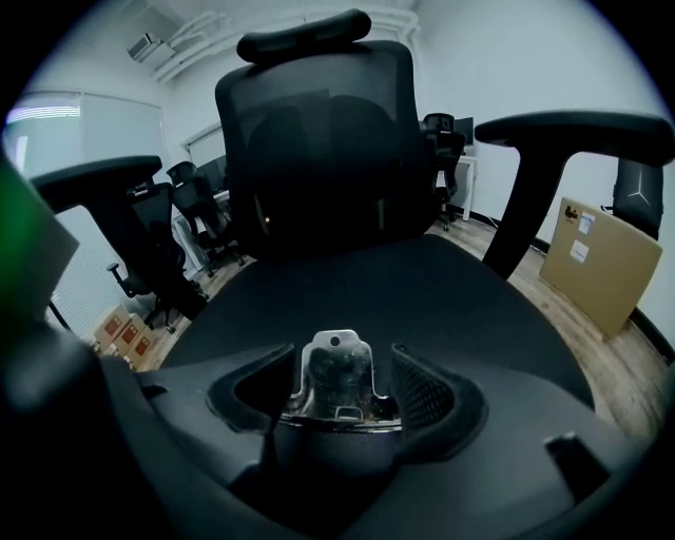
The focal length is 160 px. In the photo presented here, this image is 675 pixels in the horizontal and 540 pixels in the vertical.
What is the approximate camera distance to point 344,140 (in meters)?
0.26

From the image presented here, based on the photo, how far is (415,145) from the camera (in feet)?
0.84

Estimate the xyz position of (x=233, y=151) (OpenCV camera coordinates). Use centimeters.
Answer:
(-23.4, -25.4, 26.3)

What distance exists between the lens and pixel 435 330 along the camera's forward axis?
0.14 m

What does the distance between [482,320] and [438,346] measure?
2.28 inches

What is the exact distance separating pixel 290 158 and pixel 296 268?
21.9 cm

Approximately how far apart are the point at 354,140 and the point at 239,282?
1.187ft

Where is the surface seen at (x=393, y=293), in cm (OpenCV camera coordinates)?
(6.6, 3.2, 19.3)

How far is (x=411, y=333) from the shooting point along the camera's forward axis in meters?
0.14

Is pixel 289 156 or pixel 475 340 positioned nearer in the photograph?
pixel 475 340

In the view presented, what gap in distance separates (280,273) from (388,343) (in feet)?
0.77

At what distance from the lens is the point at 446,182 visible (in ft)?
3.97

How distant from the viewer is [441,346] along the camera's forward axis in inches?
4.73

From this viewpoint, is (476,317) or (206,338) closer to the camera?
(476,317)

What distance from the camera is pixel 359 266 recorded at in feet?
0.87

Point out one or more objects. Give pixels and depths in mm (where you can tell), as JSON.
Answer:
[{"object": "box", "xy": [606, 258]}, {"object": "seat", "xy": [422, 286], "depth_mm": 192}, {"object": "clip", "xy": [335, 364]}]

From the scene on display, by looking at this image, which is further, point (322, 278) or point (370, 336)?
point (322, 278)

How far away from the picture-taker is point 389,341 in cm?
14.0
